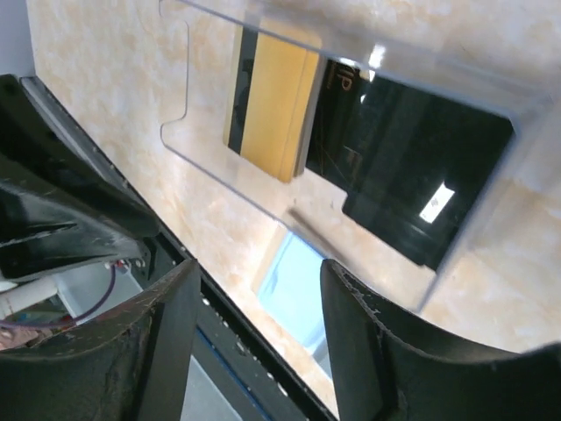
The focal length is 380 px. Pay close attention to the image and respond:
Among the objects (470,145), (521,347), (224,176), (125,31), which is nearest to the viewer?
(470,145)

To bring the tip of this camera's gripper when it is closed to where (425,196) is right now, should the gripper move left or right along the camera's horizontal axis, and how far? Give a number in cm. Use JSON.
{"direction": "right", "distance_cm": 7.6}

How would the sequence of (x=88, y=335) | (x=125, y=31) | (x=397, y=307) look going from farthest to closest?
(x=125, y=31) → (x=397, y=307) → (x=88, y=335)

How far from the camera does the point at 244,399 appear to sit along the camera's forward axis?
43.6 centimetres

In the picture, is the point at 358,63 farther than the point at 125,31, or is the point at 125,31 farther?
the point at 125,31

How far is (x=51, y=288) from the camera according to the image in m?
0.902

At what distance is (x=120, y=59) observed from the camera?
15.04 inches

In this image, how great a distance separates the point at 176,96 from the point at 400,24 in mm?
212

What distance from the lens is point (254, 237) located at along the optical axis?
32.9 cm

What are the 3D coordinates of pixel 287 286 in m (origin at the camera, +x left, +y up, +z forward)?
(-0.006, -0.064, 0.321)

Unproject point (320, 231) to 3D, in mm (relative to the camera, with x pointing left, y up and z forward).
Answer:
(-28, -15, 275)

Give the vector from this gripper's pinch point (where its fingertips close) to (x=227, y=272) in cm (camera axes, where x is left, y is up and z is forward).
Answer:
(4.5, -4.0, 23.0)

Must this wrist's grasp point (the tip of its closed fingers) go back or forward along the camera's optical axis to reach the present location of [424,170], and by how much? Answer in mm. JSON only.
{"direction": "forward", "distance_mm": 28}

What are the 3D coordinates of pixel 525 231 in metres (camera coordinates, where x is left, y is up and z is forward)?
(-0.118, -0.010, 0.185)

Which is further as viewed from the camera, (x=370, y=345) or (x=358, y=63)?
(x=358, y=63)

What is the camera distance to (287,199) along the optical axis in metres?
0.287

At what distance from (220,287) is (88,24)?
31.7 cm

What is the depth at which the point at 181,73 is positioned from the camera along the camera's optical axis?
32.2 cm

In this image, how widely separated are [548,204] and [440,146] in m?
0.058

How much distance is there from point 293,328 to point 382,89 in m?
0.219

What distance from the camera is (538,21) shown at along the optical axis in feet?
0.508

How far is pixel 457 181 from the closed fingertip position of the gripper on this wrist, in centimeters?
9.5

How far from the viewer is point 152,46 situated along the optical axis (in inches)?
13.28

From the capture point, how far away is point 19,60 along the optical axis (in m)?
0.599

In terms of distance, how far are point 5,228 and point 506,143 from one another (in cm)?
24.1

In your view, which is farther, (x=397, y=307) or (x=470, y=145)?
(x=470, y=145)

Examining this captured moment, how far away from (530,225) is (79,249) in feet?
0.756
